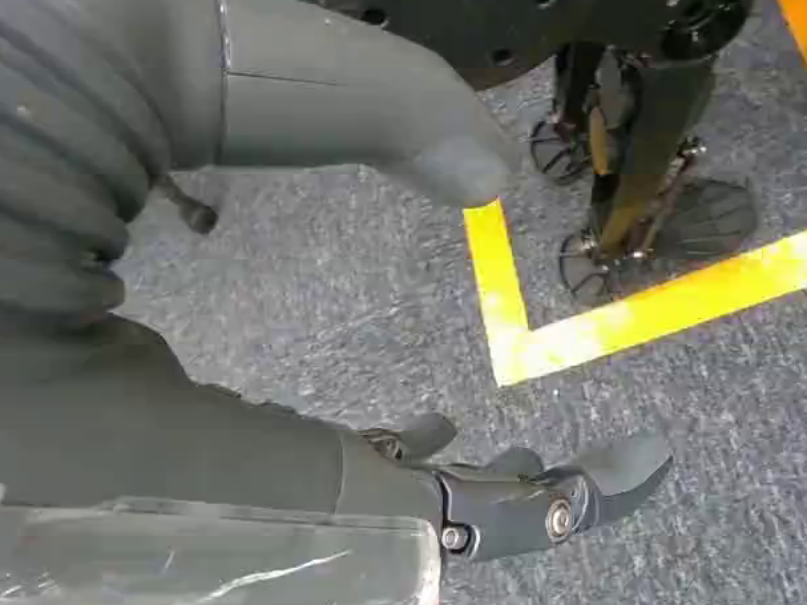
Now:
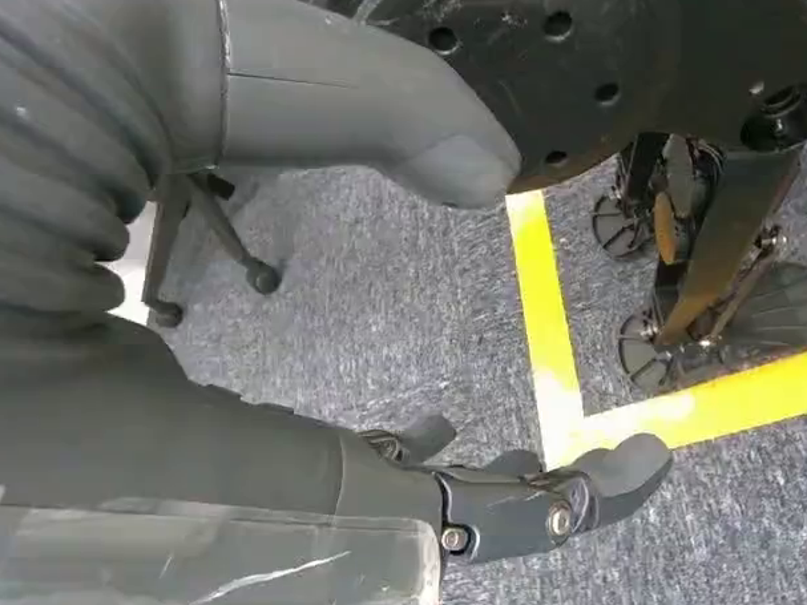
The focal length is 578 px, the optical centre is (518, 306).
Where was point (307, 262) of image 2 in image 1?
[244, 199]
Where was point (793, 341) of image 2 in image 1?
[715, 250]
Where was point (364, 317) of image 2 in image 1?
[309, 250]
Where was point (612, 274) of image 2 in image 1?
[551, 197]
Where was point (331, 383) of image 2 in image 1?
[279, 317]
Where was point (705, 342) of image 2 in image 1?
[637, 254]
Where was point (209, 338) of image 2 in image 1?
[143, 281]
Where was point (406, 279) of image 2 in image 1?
[349, 211]
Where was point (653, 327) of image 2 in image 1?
[590, 242]
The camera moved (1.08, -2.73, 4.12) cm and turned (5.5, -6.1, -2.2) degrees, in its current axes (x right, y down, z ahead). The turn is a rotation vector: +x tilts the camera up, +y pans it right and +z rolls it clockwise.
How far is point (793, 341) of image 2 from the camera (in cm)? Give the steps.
Same point in image 1: (715, 250)
Lens distortion: small
With the camera's turn undone = (715, 250) rotated by (-5.5, 6.1, 2.2) degrees = (787, 314)
Disparity in y = 314 − 341 = -27 px
Pixels from centre = 314 − 306 = 8 px
Depth = (focal length × move down − pixels from centre × move ahead) / disparity = (578 × (-2.73) − 8 × 4.12) / (-27) = (-1577.94 − 32.96) / (-27) = -1610.9 / (-27) = 59.7 cm
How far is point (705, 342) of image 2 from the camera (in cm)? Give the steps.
Same point in image 1: (637, 254)
Lens distortion: small
With the camera's turn undone = (637, 254) rotated by (-5.5, 6.1, 2.2) degrees = (703, 315)
Disparity in y = 315 − 342 = -27 px
Pixels from centre = 315 − 306 = 9 px
Depth = (focal length × move down − pixels from centre × move ahead) / disparity = (578 × (-2.73) − 9 × 4.12) / (-27) = (-1577.94 − 37.08) / (-27) = -1615.02 / (-27) = 59.8 cm
